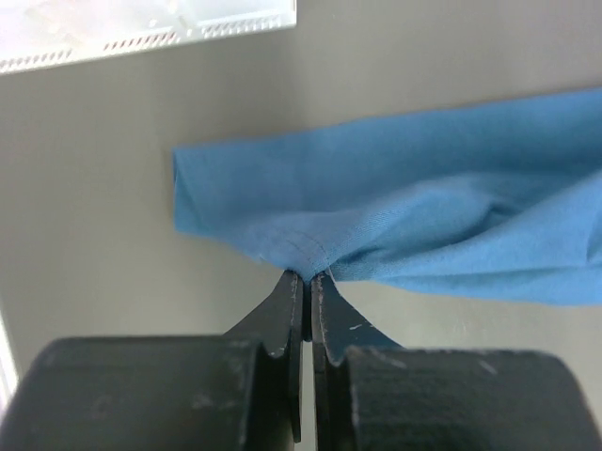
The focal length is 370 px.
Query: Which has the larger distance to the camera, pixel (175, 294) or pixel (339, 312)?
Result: The more distant is pixel (175, 294).
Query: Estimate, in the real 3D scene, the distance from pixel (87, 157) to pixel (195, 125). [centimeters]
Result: approx 9.3 centimetres
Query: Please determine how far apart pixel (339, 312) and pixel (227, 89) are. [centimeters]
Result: Close to 25.0 centimetres.
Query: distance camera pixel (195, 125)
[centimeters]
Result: It's about 29.6 centimetres away.
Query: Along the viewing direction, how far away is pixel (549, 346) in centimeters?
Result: Close to 31.7 centimetres.
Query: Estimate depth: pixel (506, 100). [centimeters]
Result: Around 29.7 centimetres.
